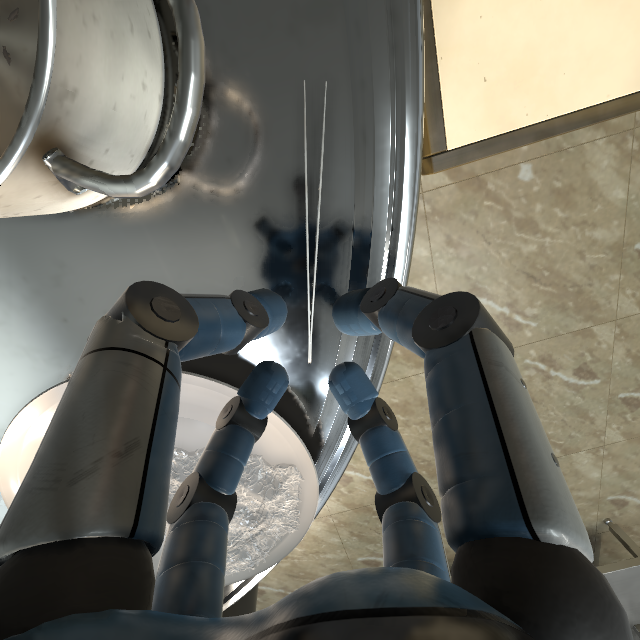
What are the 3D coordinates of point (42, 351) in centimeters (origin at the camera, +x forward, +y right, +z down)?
(21.2, -18.9, 2.2)

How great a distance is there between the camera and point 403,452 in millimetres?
123

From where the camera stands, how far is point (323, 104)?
0.552ft

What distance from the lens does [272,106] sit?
16.7 centimetres

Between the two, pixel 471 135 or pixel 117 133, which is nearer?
pixel 117 133

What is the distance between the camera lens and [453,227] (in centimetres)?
93.8

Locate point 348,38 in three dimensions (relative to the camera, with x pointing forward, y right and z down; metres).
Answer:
(0.158, 0.014, -0.143)

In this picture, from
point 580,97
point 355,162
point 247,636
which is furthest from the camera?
point 580,97

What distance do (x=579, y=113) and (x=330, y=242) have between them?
19.83 inches

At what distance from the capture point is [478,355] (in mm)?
61

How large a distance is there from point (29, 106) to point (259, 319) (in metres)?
0.091

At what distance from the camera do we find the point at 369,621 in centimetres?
2.4

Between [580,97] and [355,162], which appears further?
[580,97]

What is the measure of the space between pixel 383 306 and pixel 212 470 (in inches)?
3.41

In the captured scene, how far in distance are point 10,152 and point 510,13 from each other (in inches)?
22.29

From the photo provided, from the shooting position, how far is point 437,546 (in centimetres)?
9.7

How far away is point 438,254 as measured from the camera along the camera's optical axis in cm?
96.7

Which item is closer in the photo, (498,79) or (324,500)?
(324,500)

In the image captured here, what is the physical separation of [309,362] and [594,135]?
3.755 ft

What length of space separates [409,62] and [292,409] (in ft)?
0.751

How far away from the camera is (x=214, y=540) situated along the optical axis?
3.82 inches

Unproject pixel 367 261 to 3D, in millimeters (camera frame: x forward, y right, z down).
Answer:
(199, 30, -37)

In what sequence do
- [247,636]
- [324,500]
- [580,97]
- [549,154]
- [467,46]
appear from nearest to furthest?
[247,636], [324,500], [467,46], [580,97], [549,154]
